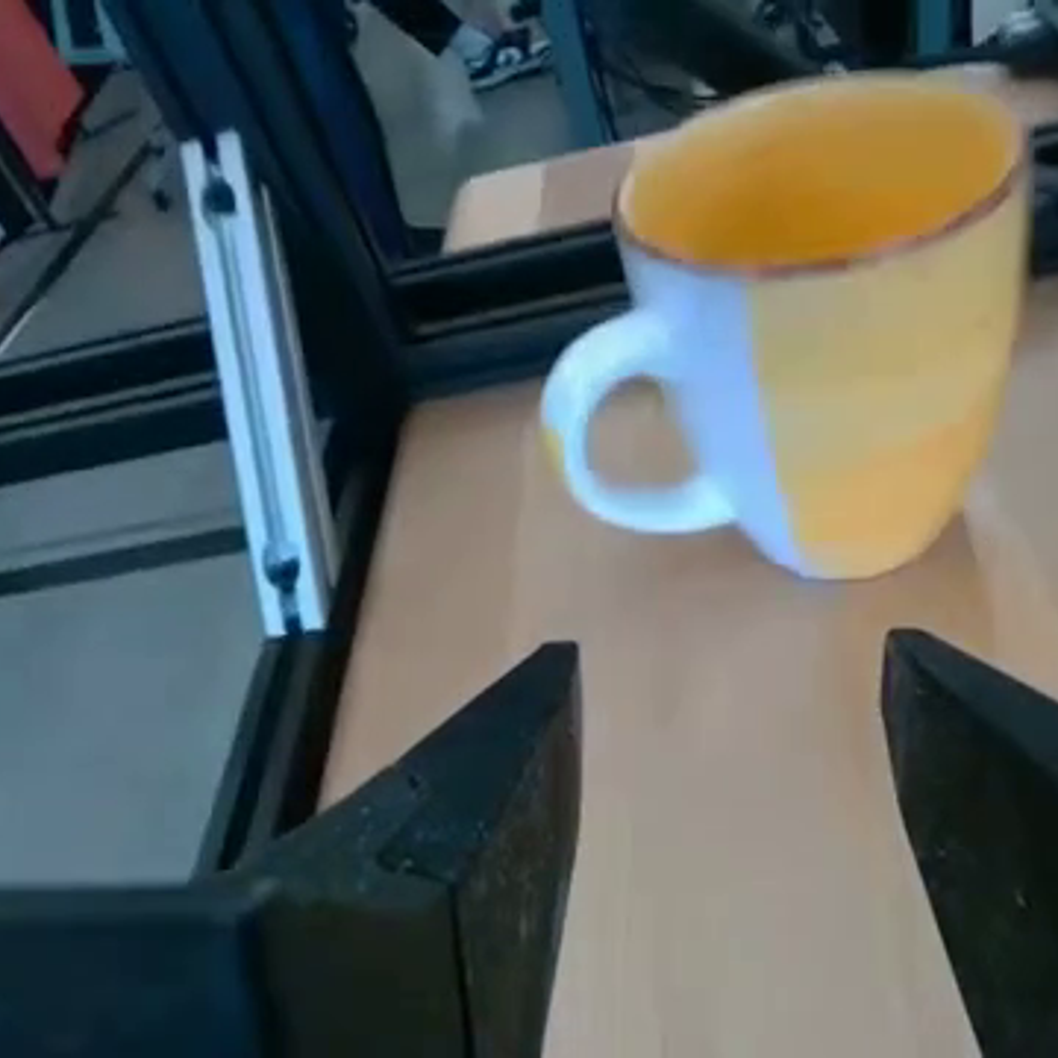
(1) In a copy of this image mirrored top-to-bottom, is the mug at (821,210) to the left or right of the white handle?
Solution: right
(2) To bring the white handle horizontally closer to the mug, is moving it leftward in the image the wrong way?
Solution: yes
